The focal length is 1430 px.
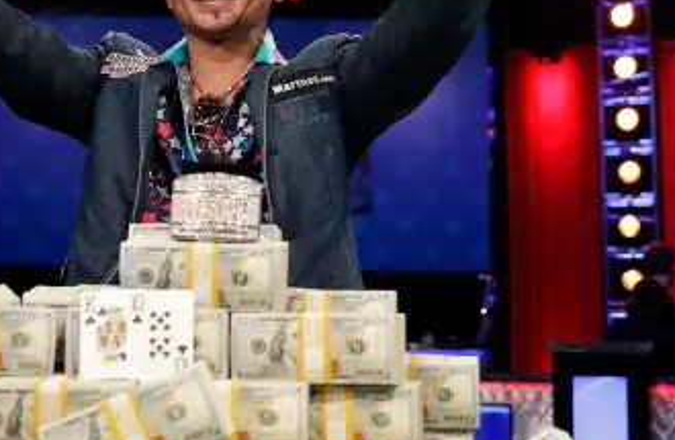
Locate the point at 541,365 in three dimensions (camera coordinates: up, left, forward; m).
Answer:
(-1.16, -1.62, 11.71)

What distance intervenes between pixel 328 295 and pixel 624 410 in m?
3.79

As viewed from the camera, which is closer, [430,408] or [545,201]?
[430,408]

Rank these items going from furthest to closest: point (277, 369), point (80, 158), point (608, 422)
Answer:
point (80, 158)
point (608, 422)
point (277, 369)

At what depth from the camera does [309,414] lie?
244 centimetres

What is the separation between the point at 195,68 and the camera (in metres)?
2.84

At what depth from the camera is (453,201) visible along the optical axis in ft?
37.0

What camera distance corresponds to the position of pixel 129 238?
254 cm

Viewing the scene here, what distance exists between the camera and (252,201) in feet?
8.28

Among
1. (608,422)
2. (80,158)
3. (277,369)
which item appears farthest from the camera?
(80,158)

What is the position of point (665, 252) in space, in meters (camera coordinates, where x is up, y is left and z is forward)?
(-0.19, -1.92, 8.60)

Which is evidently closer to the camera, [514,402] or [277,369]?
[277,369]

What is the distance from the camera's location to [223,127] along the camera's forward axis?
2.75 meters

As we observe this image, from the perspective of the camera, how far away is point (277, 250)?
2473 millimetres

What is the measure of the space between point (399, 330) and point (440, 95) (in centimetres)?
896

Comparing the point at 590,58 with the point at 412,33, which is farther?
the point at 590,58

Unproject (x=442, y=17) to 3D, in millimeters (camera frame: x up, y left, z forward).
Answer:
(367, -190, 2591)

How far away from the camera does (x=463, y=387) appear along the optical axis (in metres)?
2.64

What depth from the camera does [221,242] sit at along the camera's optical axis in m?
2.49

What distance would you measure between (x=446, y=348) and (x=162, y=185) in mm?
7433

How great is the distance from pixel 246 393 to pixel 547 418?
4445 mm

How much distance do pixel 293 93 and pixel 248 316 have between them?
53 cm

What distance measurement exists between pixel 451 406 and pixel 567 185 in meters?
9.19
